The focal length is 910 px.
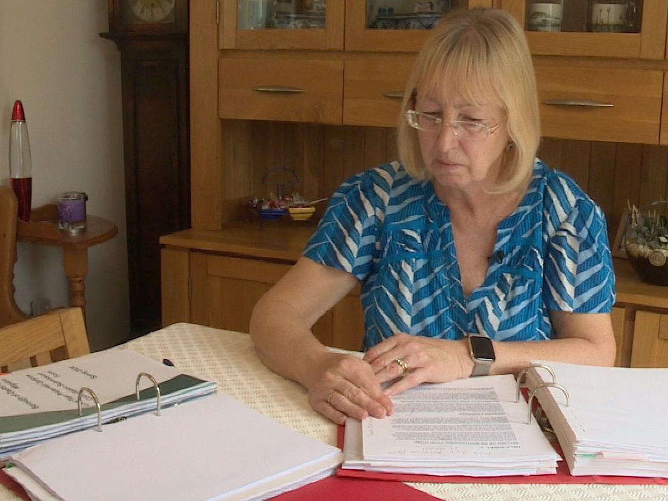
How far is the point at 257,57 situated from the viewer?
8.67 feet

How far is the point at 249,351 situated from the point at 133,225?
5.42 ft

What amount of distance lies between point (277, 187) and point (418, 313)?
1.47 meters

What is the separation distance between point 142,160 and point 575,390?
204 centimetres

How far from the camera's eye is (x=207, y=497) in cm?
94

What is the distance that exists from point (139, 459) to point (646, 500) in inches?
22.2

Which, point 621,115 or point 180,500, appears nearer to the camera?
point 180,500

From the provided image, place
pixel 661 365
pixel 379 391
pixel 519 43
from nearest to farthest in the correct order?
1. pixel 379 391
2. pixel 519 43
3. pixel 661 365

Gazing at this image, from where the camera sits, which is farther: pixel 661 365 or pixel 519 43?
pixel 661 365

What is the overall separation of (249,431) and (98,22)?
87.8 inches

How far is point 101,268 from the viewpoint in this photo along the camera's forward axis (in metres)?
3.12

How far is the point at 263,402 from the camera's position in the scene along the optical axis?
126 centimetres

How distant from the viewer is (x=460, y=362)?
1.32m

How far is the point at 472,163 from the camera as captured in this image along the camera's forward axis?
1.54 metres

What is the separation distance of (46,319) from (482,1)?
4.82 feet

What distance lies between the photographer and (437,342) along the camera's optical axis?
1348 millimetres

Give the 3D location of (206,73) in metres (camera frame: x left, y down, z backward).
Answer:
(0.38, -0.52, -2.70)

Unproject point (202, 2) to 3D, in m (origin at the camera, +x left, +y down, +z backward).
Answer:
(0.38, -0.72, -2.66)

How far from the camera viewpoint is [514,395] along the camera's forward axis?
1.24 metres

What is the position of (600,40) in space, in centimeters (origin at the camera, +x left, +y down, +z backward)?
(-65, -51, -221)

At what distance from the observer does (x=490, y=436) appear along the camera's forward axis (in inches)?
43.5

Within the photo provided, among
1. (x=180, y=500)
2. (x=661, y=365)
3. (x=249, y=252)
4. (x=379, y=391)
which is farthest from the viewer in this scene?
(x=249, y=252)

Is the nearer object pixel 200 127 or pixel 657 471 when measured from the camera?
pixel 657 471
